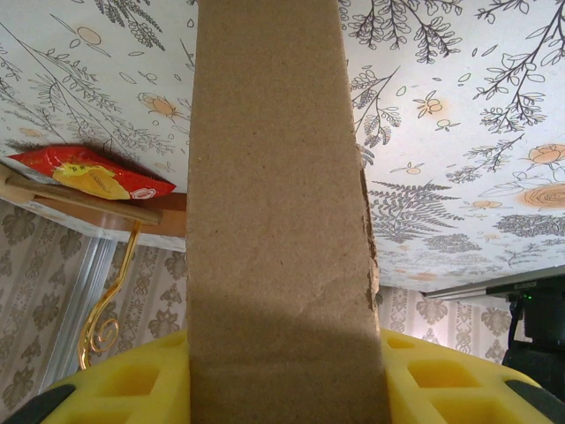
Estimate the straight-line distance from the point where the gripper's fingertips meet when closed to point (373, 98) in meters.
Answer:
0.109

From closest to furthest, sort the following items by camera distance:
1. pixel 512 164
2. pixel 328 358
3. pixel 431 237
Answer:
1. pixel 328 358
2. pixel 512 164
3. pixel 431 237

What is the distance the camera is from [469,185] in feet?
0.700

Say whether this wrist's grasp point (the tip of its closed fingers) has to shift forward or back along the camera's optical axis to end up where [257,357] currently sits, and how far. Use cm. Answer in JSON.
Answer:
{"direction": "back", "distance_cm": 2.6}

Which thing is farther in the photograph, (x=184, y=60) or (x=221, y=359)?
(x=184, y=60)

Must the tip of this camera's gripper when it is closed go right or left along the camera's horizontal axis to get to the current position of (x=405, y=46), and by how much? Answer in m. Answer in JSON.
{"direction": "right", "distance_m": 0.041}

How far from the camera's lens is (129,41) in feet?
0.461

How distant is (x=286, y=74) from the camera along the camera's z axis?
0.268 feet

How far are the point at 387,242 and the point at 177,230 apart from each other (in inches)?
9.34

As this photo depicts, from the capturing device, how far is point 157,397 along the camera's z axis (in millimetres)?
59

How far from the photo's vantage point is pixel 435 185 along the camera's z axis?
0.221 meters

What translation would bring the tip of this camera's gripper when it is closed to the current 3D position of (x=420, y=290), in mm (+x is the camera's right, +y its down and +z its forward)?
(261, 116, 572)

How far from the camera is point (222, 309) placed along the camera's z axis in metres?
0.069

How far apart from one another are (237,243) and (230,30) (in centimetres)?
5.4

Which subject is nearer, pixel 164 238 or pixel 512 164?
pixel 512 164

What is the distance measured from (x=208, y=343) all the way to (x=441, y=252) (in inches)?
14.12

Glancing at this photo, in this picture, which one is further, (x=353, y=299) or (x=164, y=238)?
(x=164, y=238)

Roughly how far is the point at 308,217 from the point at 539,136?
143 mm

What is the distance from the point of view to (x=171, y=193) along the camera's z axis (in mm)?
327

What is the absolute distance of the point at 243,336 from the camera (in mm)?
68

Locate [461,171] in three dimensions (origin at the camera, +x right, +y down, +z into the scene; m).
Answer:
(0.102, -0.023, 0.199)

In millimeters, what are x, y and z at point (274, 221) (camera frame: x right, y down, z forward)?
(-2, 2, 73)

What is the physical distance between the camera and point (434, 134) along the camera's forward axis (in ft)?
0.551

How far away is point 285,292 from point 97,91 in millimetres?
170

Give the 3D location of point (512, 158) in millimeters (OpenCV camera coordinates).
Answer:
(117, -27, 176)

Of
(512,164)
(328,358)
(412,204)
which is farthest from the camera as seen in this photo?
(412,204)

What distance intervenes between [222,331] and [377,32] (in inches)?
4.22
